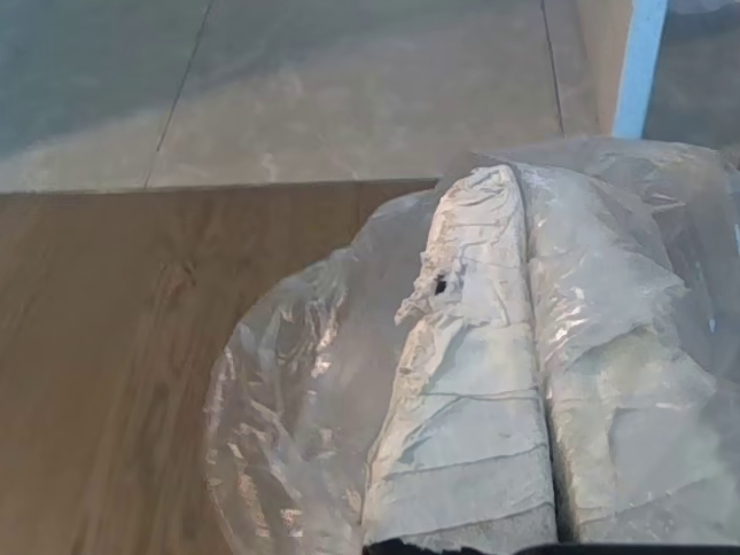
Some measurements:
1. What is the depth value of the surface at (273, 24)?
130.7 centimeters
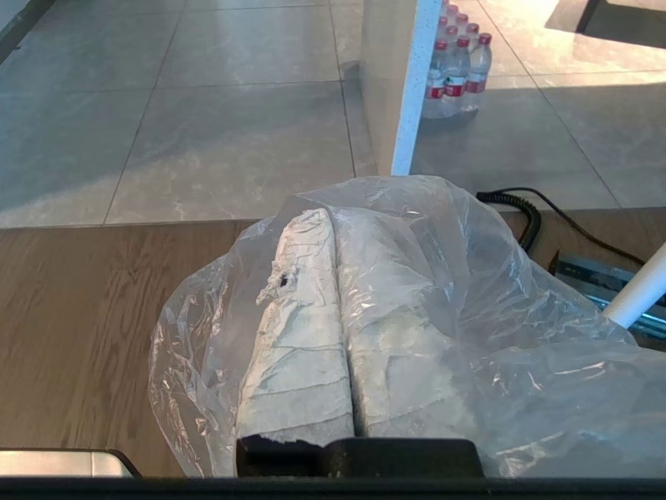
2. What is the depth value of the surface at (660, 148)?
125.8 centimeters
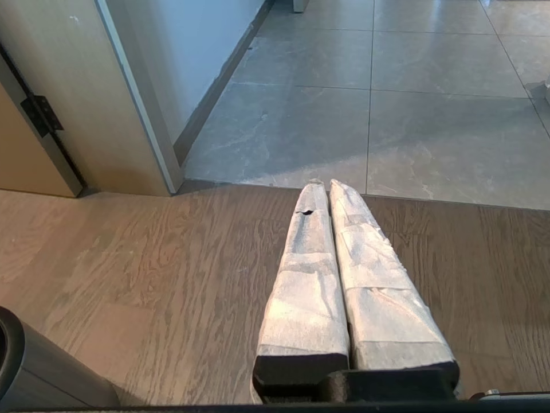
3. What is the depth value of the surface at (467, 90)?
143.3 centimeters
